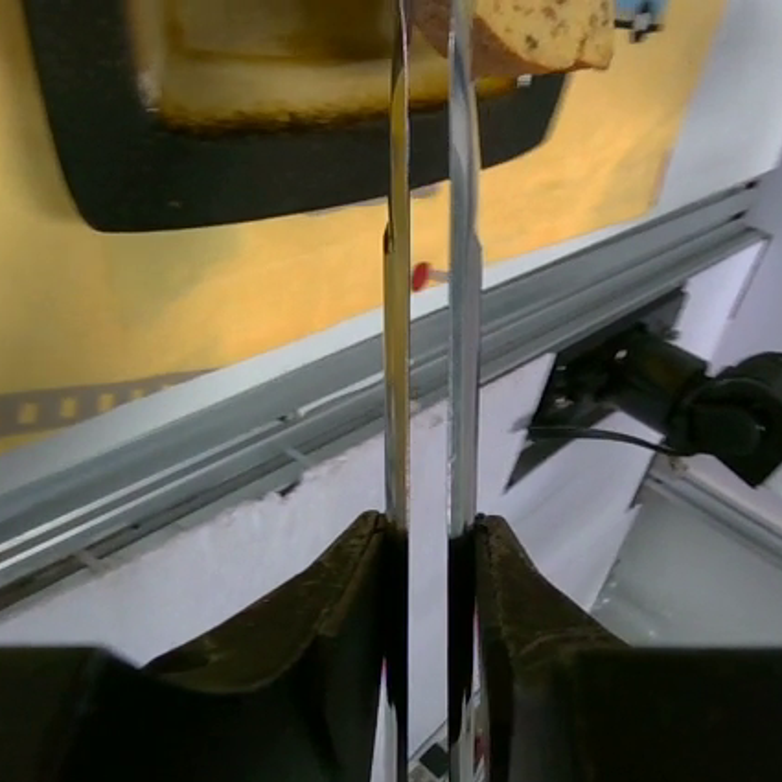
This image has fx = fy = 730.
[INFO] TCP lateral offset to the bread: right 18 millimetres
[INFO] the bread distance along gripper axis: 89 millimetres
